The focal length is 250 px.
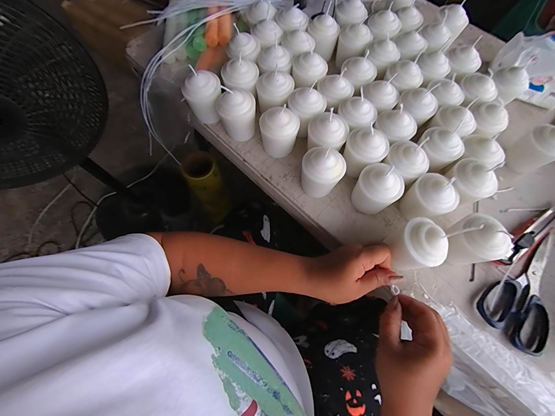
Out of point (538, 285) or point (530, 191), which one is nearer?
point (538, 285)

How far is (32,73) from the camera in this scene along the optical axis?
486 mm

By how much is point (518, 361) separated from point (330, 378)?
0.24 m

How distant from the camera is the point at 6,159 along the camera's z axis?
1.814 ft

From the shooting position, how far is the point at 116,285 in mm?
234

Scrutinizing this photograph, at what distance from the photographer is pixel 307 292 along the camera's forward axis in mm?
311

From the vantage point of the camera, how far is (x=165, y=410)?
0.17 m

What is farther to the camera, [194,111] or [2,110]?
[2,110]

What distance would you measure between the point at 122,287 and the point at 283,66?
376mm

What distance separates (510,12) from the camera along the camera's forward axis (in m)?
1.05

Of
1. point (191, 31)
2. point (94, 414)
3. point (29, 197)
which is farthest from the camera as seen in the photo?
point (29, 197)

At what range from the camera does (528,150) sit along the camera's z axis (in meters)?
0.40

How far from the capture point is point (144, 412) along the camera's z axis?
16.2cm

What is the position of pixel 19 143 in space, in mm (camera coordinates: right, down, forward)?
(-541, -135, 530)

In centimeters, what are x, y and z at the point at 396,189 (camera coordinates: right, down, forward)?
(15.1, -2.3, 32.1)

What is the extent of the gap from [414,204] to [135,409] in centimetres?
36.5

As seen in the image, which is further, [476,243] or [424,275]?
[424,275]

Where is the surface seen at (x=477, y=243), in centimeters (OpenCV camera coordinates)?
(23.5, 4.2, 29.7)

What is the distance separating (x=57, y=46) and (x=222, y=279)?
0.58m

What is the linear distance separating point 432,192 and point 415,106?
0.15 m

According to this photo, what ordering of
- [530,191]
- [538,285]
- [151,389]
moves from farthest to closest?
[530,191]
[538,285]
[151,389]

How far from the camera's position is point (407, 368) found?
251 mm

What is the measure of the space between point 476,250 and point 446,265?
0.06 m
